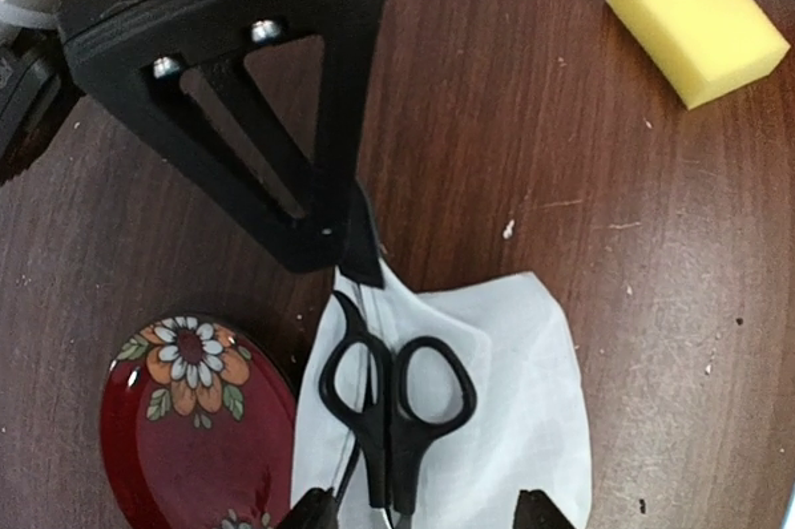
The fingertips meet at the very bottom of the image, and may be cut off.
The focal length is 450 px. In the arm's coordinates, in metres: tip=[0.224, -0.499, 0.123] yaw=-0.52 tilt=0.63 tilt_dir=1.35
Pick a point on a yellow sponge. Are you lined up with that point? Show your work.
Yellow sponge: at (699, 27)
Spot straight below the gripper: (457, 464)
Error right in the image ≈ 0.124 m
Error up in the image ≈ 0.193 m
Image right, in the arm's axes = (cos(yaw), sin(yaw)) = (cos(-0.52), sin(-0.52)) = (0.868, -0.497)
Image up, in the arm's axes = (-sin(yaw), cos(yaw)) = (0.497, 0.868)
Move = error right · image right + error up · image up = 0.124 · (0.868, -0.497) + 0.193 · (0.497, 0.868) = (0.204, 0.106) m
Goal = tip + move = (0.224, -0.499) + (0.204, 0.106) = (0.428, -0.393) m
Length of the move = √(0.204² + 0.106²) = 0.230 m
Lined up (within 0.02 m)? 0.230 ≥ 0.02, so no
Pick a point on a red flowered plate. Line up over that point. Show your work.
Red flowered plate: at (198, 407)
Spot straight below the gripper: (457, 464)
Error right in the image ≈ -0.148 m
Error up in the image ≈ 0.005 m
Image right, in the arm's axes = (cos(yaw), sin(yaw)) = (cos(-0.52), sin(-0.52)) = (0.868, -0.497)
Image up, in the arm's axes = (-sin(yaw), cos(yaw)) = (0.497, 0.868)
Move = error right · image right + error up · image up = -0.148 · (0.868, -0.497) + 0.005 · (0.497, 0.868) = (-0.126, 0.078) m
Goal = tip + move = (0.224, -0.499) + (-0.126, 0.078) = (0.098, -0.421) m
Length of the move = √((-0.126)² + 0.078²) = 0.148 m
Lined up to begin with (within 0.02 m)? 0.148 ≥ 0.02, so no
